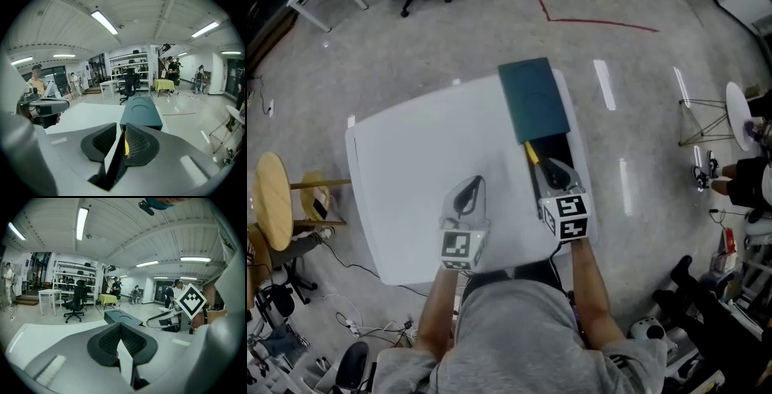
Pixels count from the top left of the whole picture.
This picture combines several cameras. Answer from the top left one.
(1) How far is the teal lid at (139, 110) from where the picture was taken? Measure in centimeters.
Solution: Approx. 24.7 cm
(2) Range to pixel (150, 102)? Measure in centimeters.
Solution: Approx. 29.5 cm
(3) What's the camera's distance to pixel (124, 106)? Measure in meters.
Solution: Approx. 0.419 m
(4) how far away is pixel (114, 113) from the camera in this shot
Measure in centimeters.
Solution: Approx. 37.2 cm
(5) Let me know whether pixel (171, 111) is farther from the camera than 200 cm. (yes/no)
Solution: No
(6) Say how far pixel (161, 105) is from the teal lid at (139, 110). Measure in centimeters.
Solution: Approx. 184.7 cm
